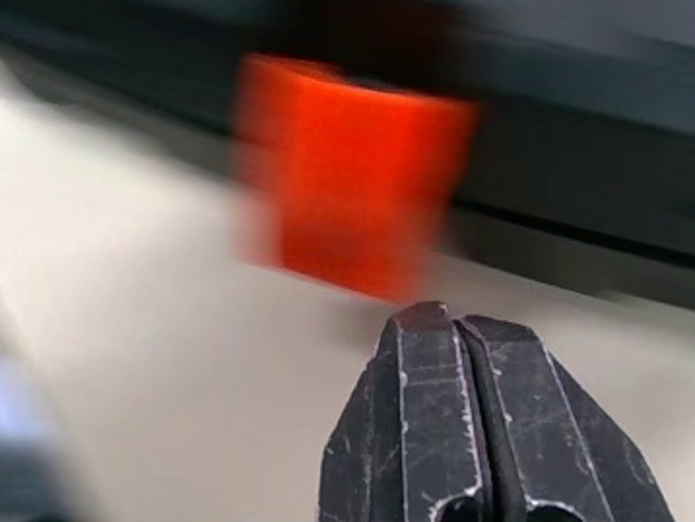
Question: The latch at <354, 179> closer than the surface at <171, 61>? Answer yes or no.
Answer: yes

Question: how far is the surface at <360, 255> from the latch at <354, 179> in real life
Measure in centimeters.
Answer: 1.3 cm

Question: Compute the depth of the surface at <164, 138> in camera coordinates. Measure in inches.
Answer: 5.9 in

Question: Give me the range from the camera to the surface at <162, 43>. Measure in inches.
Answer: 5.0 in

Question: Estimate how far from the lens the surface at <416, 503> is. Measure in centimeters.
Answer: 6.1 cm

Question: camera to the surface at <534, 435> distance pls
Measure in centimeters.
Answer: 6.6 cm

